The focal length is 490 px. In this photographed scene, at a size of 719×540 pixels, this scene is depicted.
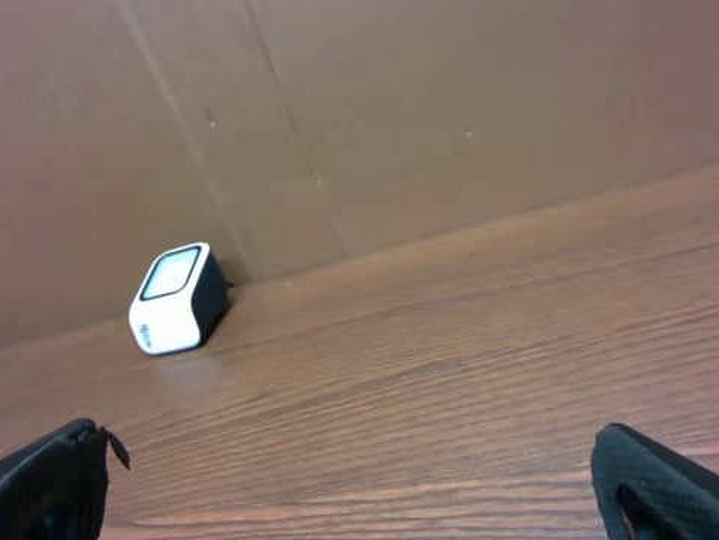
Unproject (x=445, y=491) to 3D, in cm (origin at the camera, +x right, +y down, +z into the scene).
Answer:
(5.3, 13.5, 29.6)

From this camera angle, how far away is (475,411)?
34.5 centimetres

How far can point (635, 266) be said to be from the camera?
0.43 metres

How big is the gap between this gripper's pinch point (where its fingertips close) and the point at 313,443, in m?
0.30

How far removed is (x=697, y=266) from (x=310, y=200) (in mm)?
426

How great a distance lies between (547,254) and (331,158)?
280mm

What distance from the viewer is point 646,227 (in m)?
0.48

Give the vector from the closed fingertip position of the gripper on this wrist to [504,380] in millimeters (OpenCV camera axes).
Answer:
(108, 48, 268)

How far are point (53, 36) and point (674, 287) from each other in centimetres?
71.7

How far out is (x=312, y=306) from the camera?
574 mm

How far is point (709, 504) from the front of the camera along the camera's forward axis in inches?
2.55

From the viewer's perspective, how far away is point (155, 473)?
40.4cm

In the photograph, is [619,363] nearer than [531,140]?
Yes

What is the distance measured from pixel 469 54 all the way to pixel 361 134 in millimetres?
149

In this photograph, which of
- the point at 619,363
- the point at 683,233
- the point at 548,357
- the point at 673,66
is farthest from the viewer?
the point at 673,66

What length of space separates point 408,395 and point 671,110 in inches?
17.01

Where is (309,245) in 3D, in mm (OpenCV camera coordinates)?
(-68, -34, 666)

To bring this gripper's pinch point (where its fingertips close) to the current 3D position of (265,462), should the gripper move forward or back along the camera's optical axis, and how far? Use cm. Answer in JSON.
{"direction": "forward", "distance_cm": 27.5}

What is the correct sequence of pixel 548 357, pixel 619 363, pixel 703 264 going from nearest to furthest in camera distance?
1. pixel 619 363
2. pixel 548 357
3. pixel 703 264

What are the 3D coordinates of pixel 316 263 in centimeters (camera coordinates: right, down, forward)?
(-5.9, -0.9, 67.8)

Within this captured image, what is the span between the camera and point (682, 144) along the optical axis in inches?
21.24

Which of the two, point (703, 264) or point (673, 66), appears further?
point (673, 66)

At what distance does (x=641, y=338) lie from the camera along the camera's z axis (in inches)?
13.87

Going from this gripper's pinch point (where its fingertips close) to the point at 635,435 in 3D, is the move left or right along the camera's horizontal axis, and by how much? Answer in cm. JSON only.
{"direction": "right", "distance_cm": 4.8}

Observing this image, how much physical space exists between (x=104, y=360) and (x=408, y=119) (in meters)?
0.50

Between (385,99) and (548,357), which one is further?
(385,99)

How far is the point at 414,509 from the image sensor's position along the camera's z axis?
0.29 m
